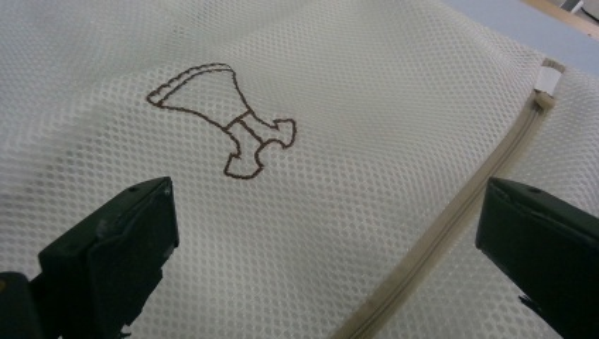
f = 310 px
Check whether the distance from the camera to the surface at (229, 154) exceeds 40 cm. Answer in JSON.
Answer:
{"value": false}
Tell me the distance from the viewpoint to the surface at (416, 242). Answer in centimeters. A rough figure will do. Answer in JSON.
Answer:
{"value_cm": 15}
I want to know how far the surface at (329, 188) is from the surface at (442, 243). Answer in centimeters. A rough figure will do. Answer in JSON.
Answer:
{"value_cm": 6}
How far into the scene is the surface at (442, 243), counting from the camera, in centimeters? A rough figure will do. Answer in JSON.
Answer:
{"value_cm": 15}
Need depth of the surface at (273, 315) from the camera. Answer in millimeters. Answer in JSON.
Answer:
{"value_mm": 129}
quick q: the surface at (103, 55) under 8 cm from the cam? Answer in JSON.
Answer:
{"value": false}
